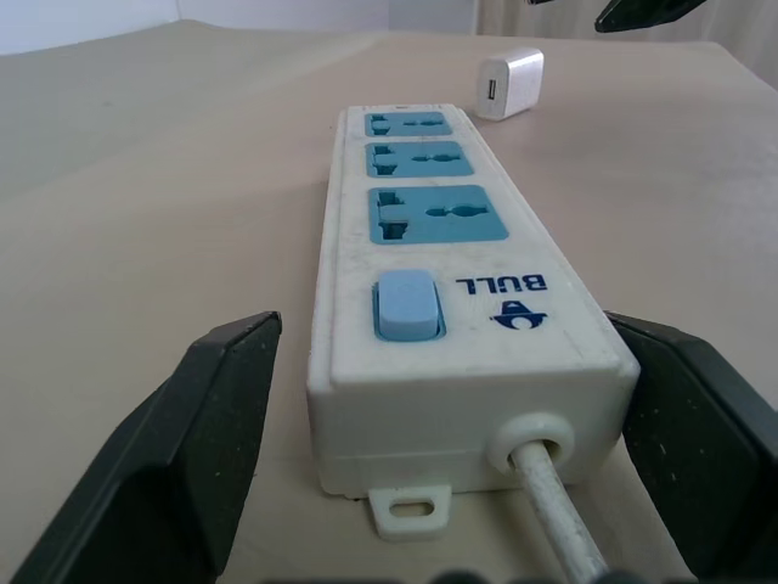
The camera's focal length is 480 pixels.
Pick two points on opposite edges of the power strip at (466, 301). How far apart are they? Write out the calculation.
Physical span ≈ 5.3 cm
Opposite edges: (314, 314), (588, 292)
Span in the image = √((588 − 314)² + (314 − 292)²) = 275 px
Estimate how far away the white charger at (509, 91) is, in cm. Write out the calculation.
Physical span ≈ 3.5 cm
Opposite edges: (508, 116), (511, 53)
Span in the image = √((511 − 508)² + (116 − 53)²) = 63 px
Depth = focal length × physical span ÷ span in the image = 480 × 3.5 ÷ 63 = 26.7 cm
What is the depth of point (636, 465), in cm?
8.5
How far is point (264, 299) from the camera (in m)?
0.15
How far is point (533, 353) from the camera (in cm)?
7.9
